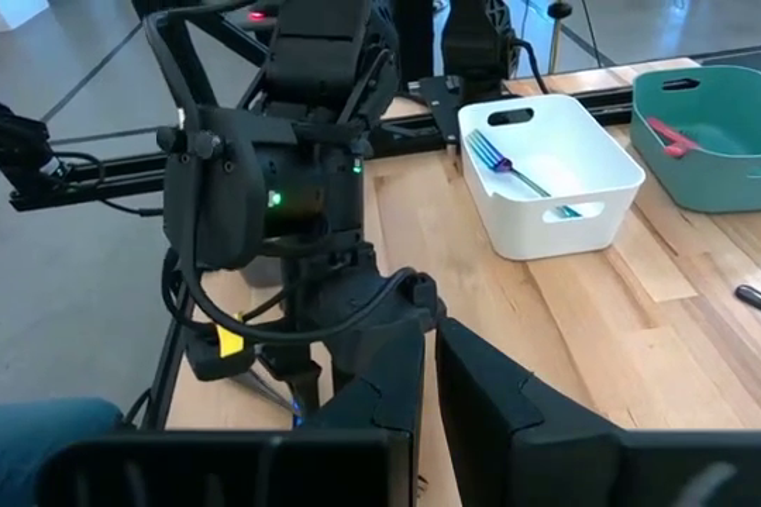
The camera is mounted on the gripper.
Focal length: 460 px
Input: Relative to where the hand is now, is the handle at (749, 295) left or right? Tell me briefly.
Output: Relative to my fingers, the handle at (749, 295) is on my right.
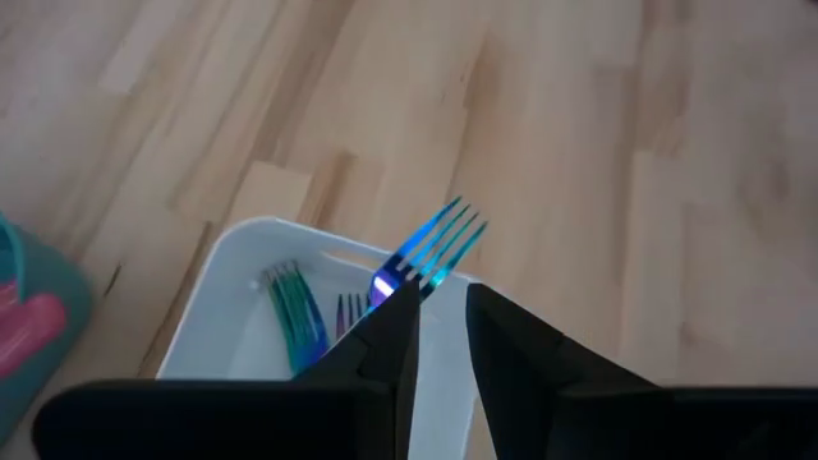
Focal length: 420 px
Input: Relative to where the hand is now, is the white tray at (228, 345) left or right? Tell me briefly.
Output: Relative to my fingers, the white tray at (228, 345) is on my left.
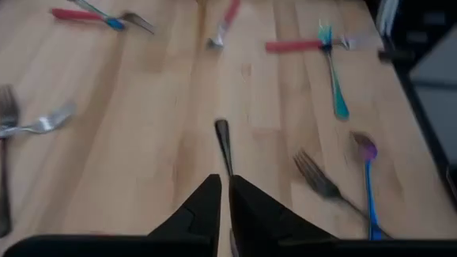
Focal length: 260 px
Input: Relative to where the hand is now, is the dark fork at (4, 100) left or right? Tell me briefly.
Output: Relative to my fingers, the dark fork at (4, 100) is on my left.
